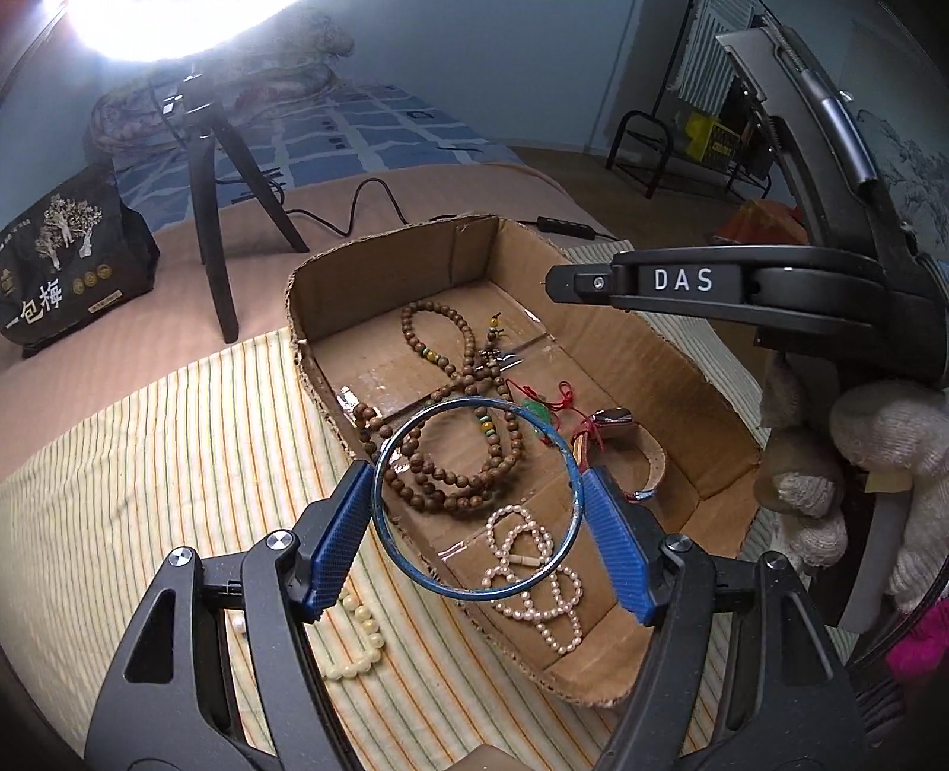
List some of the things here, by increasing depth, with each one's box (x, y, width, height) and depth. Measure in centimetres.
- white pearl necklace: [232, 587, 153, 94], 12.4 cm
- green jade pendant: [520, 397, 33, 47], 21.9 cm
- cardboard box: [286, 215, 474, 490], 22.6 cm
- brown wooden bead necklace: [354, 301, 169, 212], 22.8 cm

